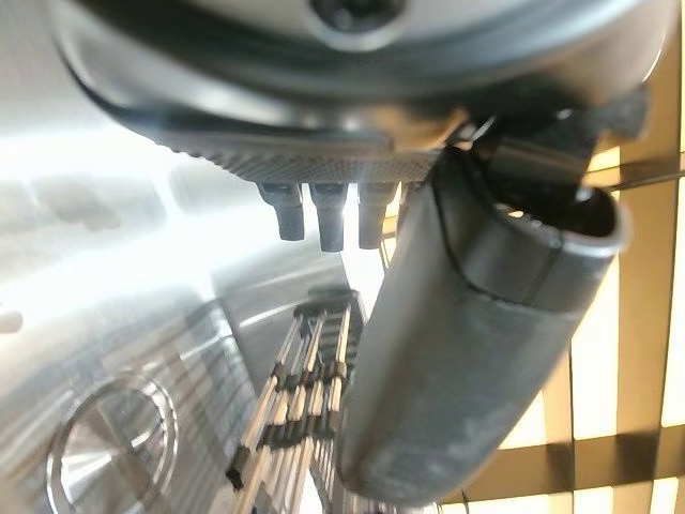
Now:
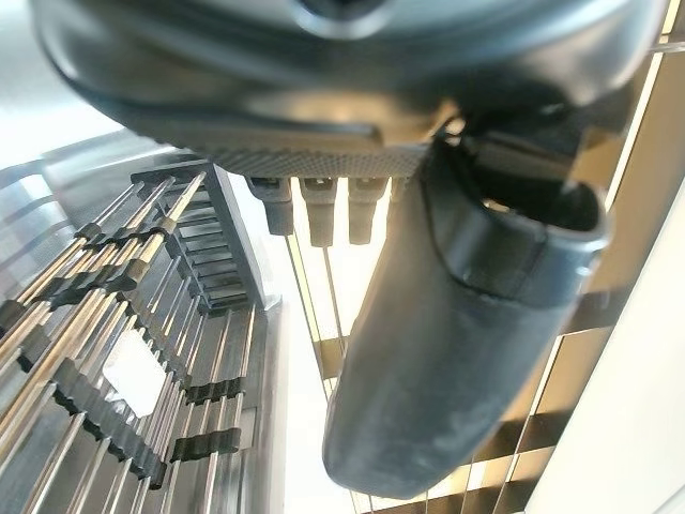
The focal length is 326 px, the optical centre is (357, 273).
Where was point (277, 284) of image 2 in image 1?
hidden
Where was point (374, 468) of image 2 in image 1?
on the gripper
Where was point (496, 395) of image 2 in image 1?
on the gripper
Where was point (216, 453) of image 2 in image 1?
out of view
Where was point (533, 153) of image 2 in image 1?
on the gripper
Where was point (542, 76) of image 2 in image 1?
on the gripper
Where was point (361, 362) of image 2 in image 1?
on the gripper
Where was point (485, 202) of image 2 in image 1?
on the gripper
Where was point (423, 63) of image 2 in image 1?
on the gripper
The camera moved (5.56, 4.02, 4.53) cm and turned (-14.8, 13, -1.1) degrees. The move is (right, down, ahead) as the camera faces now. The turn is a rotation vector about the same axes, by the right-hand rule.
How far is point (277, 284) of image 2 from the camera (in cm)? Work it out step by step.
Same point in image 1: hidden, so can't triangulate
Depth by eye ~ 52.0 cm
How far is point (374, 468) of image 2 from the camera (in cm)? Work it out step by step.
Same point in image 1: it moves with the camera, so can't triangulate
Depth by eye ~ 7.2 cm
